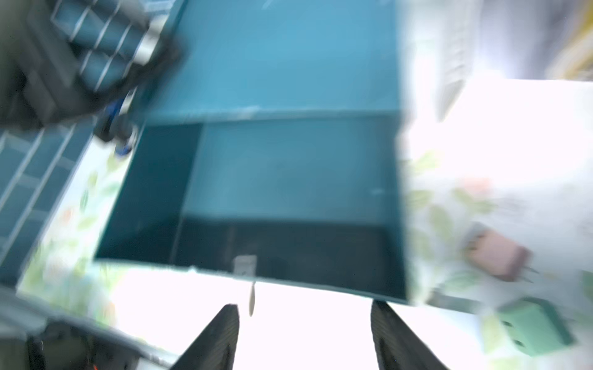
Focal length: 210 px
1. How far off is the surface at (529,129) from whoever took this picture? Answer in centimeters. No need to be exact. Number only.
29
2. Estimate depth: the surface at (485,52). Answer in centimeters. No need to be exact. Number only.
33
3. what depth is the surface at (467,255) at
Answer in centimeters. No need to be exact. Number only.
27
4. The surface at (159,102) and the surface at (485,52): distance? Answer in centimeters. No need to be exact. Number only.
46
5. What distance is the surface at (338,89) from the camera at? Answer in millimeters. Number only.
130
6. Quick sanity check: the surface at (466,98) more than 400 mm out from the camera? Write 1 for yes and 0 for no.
0
